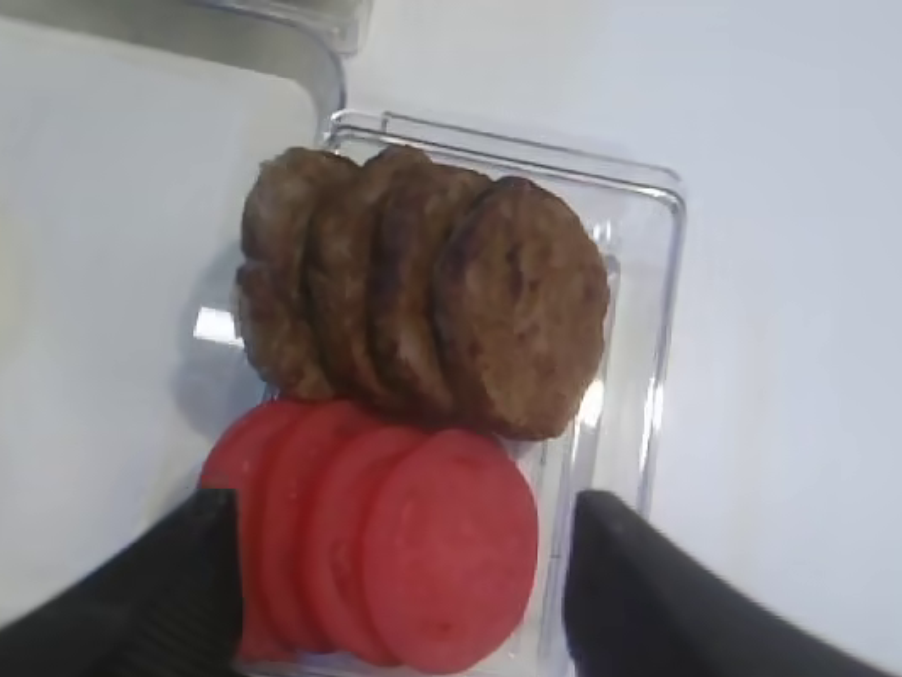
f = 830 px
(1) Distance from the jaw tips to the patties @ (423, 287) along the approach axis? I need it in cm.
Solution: About 16 cm along the axis.
